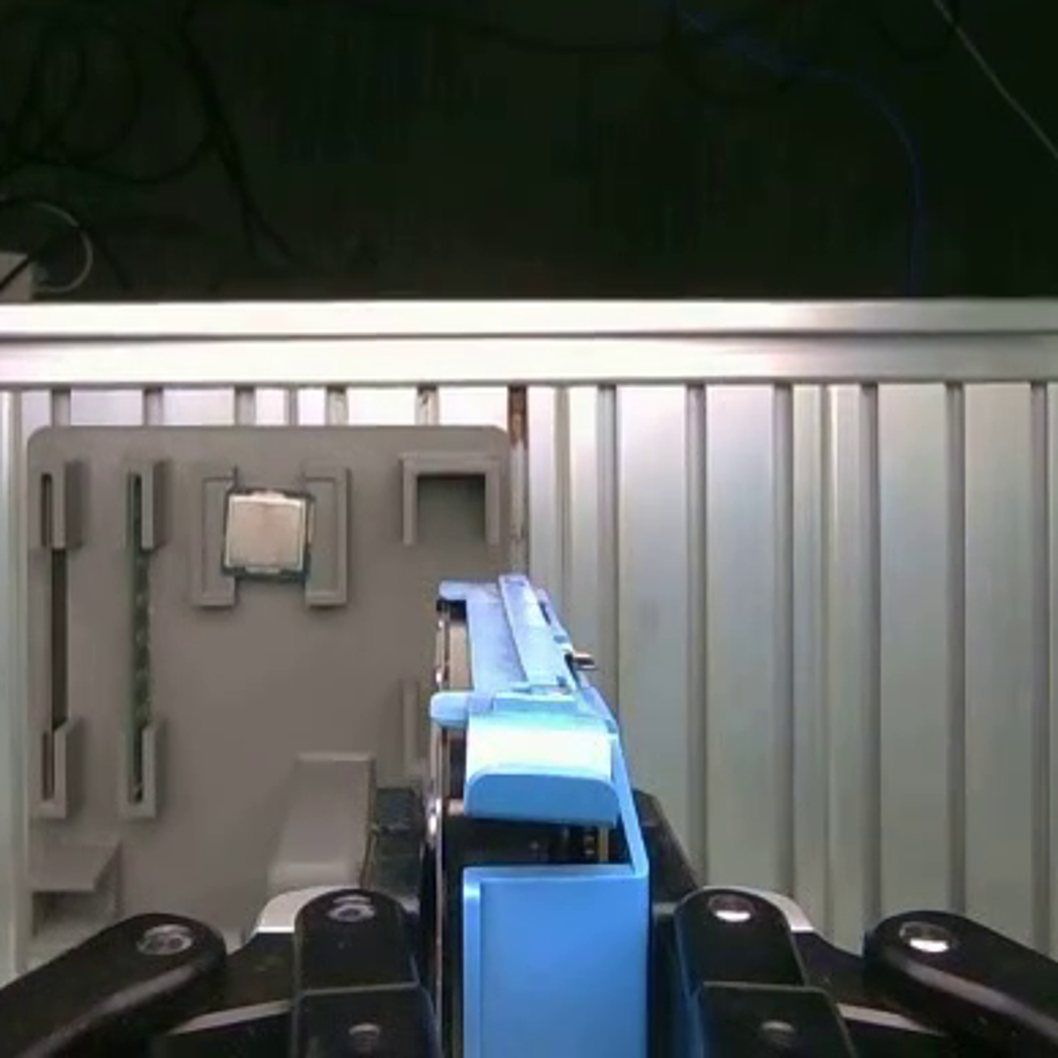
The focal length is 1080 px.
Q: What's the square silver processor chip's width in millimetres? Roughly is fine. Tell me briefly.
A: Maybe 35 millimetres.
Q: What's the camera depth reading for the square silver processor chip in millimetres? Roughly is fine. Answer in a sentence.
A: I'd estimate 449 millimetres.
